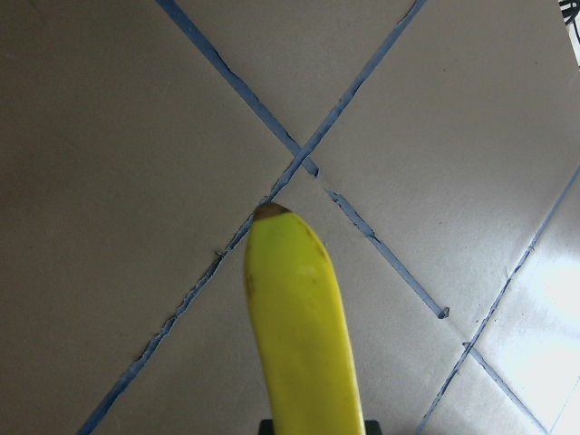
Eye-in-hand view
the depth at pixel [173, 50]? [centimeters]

29.7 centimeters

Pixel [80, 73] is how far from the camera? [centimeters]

27.0 centimeters

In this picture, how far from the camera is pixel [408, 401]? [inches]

21.0 inches

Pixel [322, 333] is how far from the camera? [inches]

5.5 inches

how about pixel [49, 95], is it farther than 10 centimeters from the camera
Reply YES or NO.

YES

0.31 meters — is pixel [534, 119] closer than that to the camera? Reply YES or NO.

NO

